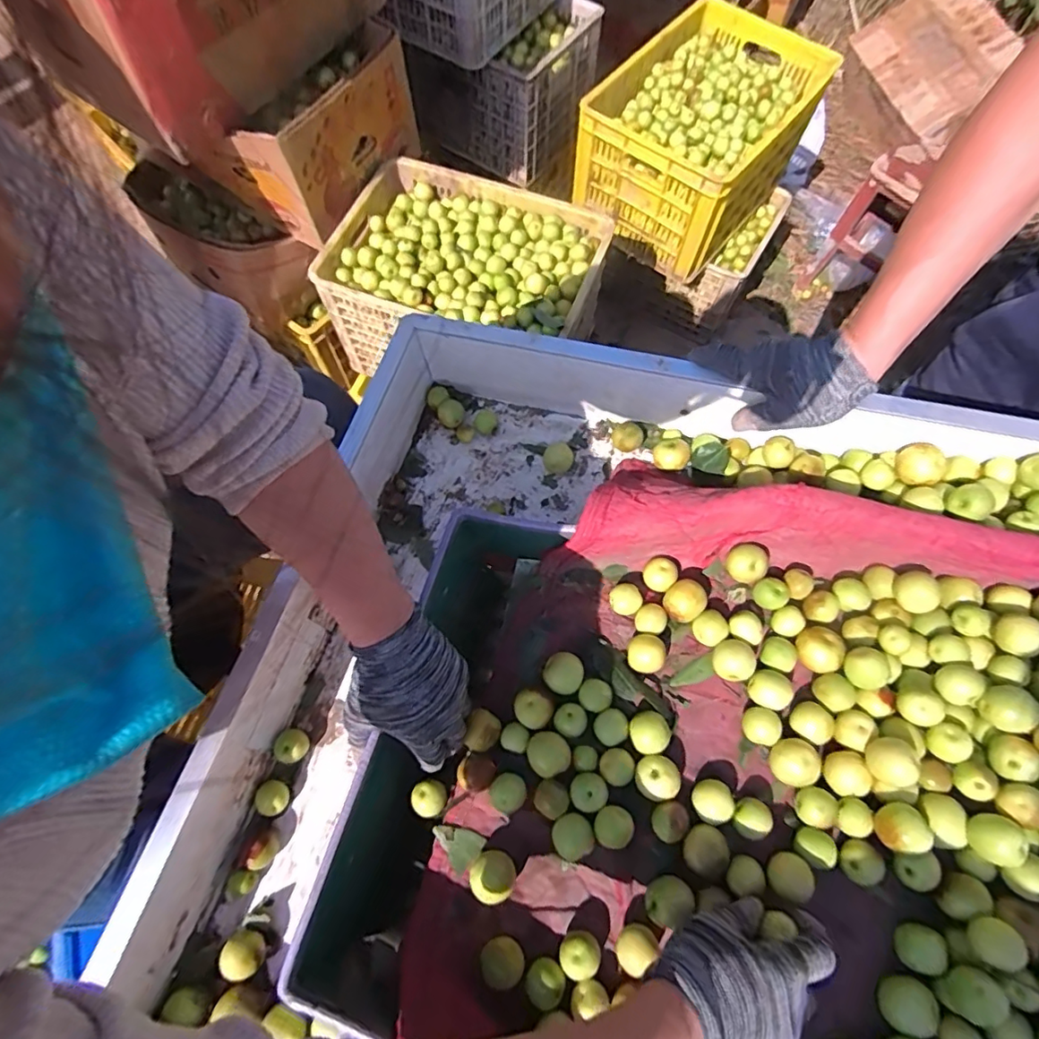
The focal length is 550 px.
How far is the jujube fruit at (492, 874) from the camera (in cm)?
45.2
